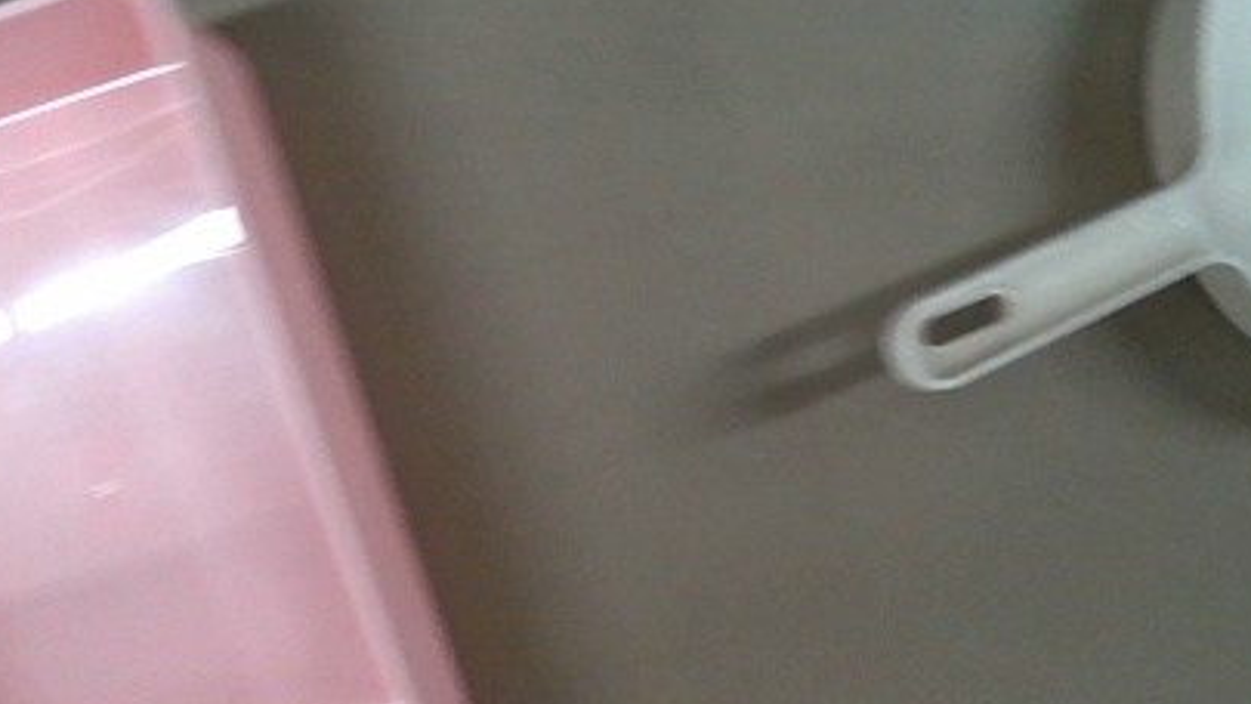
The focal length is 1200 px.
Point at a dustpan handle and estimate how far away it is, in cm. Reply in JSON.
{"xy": [1017, 304], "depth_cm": 40.5}
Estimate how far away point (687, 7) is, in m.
0.450
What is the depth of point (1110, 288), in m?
0.411
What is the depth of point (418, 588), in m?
0.496
